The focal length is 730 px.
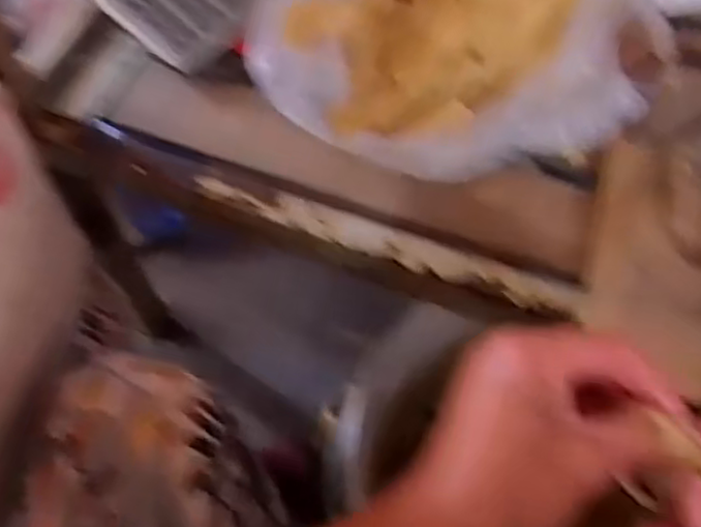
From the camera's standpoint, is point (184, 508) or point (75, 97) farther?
point (75, 97)

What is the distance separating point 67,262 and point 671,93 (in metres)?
0.319

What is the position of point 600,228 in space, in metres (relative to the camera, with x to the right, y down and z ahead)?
(0.134, -0.019, 0.406)

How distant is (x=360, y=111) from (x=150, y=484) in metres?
0.229

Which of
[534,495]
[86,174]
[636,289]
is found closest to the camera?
[534,495]

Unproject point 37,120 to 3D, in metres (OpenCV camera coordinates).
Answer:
(-0.205, -0.093, 0.467)

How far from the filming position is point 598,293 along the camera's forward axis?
1.288 ft

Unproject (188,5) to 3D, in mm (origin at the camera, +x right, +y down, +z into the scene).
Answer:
(-108, -171, 479)

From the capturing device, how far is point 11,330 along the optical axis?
0.283 m

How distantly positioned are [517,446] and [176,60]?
1.073 ft

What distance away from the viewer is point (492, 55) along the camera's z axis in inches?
16.57

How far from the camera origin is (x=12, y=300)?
0.938 ft

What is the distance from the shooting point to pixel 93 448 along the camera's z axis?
0.285 meters

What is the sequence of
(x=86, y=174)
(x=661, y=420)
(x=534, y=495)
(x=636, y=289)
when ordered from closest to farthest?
(x=534, y=495), (x=661, y=420), (x=636, y=289), (x=86, y=174)

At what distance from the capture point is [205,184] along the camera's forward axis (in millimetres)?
441

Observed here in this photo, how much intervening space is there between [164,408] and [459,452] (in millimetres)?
119

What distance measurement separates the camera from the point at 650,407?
294 millimetres

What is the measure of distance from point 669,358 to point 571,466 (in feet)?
0.420

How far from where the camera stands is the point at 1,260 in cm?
28.0

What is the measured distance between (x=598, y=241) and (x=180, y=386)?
0.770ft

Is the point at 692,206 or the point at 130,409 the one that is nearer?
the point at 130,409

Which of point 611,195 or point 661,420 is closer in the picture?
point 661,420

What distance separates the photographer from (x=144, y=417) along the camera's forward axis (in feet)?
0.969
